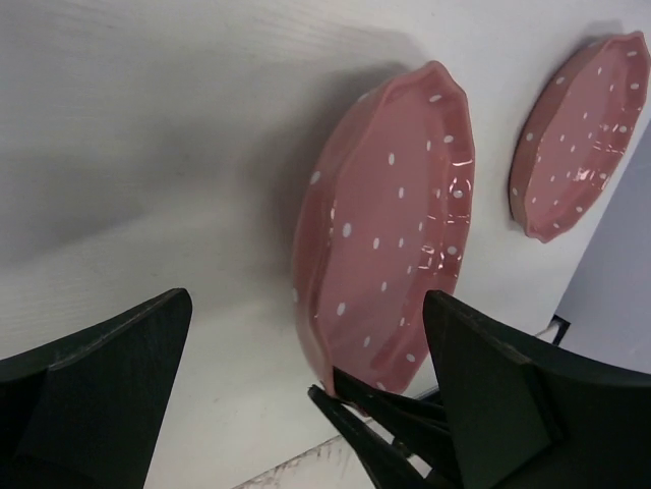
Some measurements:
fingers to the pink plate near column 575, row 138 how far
35.8 cm, roughly.

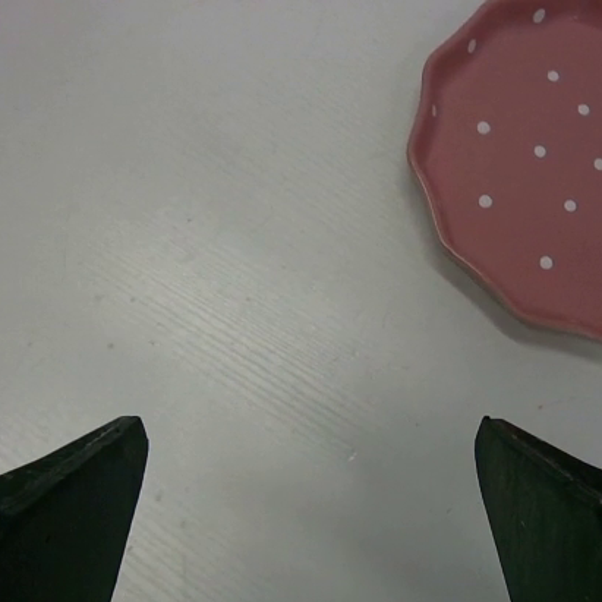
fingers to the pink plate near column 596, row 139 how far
25.1 cm, roughly.

